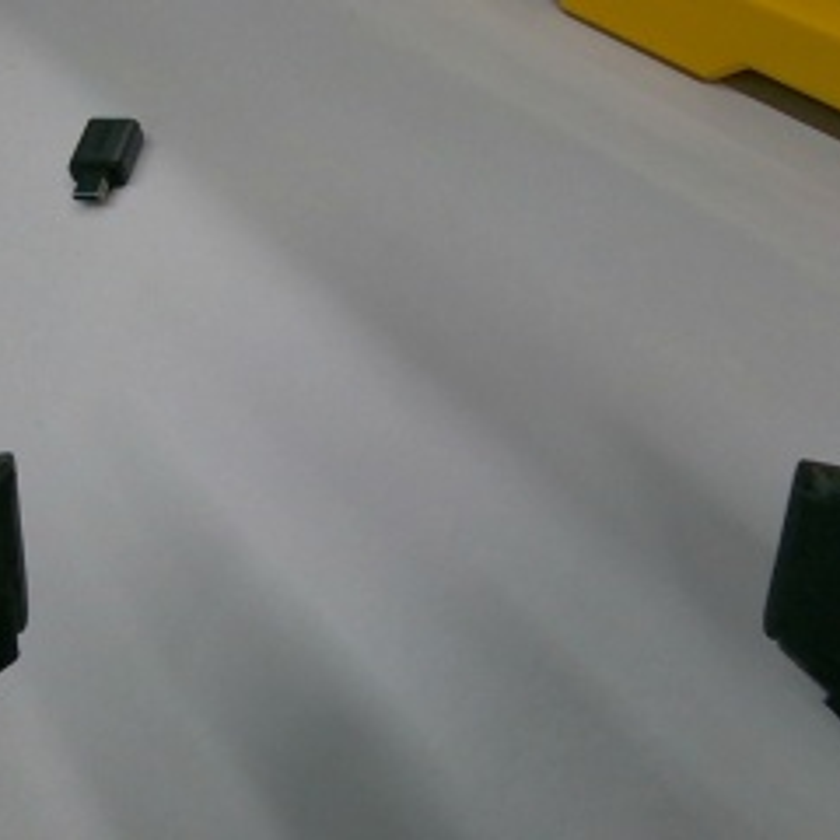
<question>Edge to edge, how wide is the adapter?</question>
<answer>0.6 inches</answer>
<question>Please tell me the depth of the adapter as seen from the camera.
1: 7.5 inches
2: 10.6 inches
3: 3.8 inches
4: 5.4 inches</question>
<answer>1</answer>
